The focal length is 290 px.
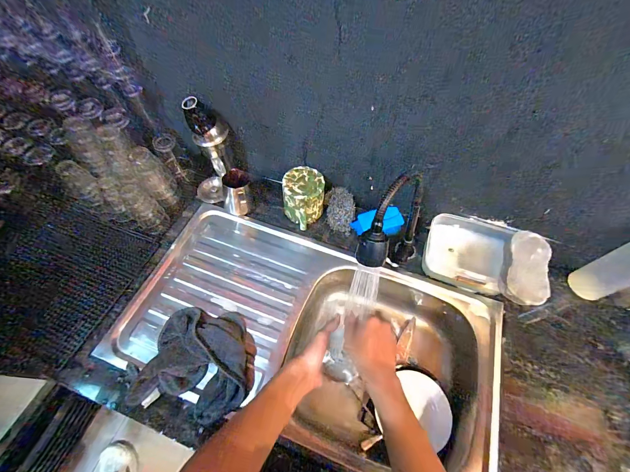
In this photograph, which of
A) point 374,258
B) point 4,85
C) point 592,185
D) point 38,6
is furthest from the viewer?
point 4,85

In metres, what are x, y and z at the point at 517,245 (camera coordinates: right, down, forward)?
(0.399, 0.018, 0.563)

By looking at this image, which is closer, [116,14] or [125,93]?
[116,14]

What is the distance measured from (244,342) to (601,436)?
66.7cm

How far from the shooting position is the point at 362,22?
57.4 centimetres

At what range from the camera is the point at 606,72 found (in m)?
0.457

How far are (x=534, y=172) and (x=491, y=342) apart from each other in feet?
1.152

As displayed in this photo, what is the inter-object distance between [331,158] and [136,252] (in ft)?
1.677

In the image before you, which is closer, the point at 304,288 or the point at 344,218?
the point at 304,288

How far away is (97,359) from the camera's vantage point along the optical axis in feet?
1.820

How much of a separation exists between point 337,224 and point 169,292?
16.16 inches

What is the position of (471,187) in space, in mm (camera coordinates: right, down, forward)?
(340, -106, 623)

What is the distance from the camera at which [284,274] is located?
2.167 ft

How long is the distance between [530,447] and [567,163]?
0.511 meters

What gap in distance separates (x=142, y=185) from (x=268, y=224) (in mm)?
302

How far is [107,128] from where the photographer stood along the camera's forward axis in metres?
0.610

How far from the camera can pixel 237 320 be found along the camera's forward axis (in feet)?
1.906

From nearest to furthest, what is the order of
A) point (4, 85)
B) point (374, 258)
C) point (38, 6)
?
point (374, 258), point (38, 6), point (4, 85)

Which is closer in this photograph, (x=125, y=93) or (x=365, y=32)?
(x=365, y=32)

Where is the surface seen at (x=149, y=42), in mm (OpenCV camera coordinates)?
(-356, -417, 616)

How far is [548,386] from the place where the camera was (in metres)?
0.544

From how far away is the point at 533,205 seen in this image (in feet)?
1.951

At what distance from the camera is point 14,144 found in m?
0.638
